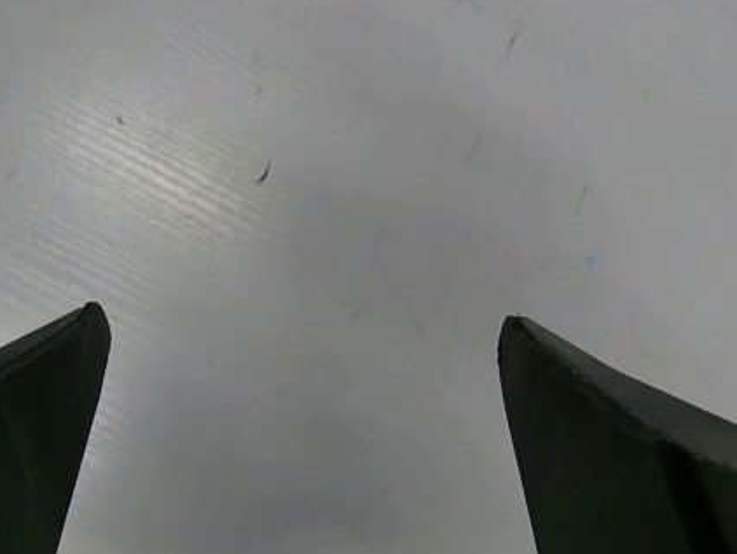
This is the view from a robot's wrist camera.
I need to know if the point at <346, 30> is closer than 20 centimeters to the camera. Format: JSON
Answer:
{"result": false}
Looking from the camera, how much further away is the point at <259, 395> than the point at <580, 436>? (Unit: centimeters) Format: JSON
Answer:
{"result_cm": 21.3}
What is the depth value of the point at <154, 290>? (Unit: centimeters) Format: JSON
Answer:
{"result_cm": 30.6}
How far does the camera sit from the point at <421, 532>? (Unit: centimeters) Format: JSON
Answer:
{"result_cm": 34.0}
Does the point at <463, 112> fall at a range of less than 60 centimeters from the camera? Format: JSON
Answer:
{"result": true}
Measure the straight-line distance from the point at <346, 30> to the point at <154, 290>. (Unit: centimeters) Format: JSON
Answer:
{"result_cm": 15.4}
Checking: how far is the point at <734, 147> from my camera right now? (Unit: centimeters) Format: JSON
Answer:
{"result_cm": 38.4}
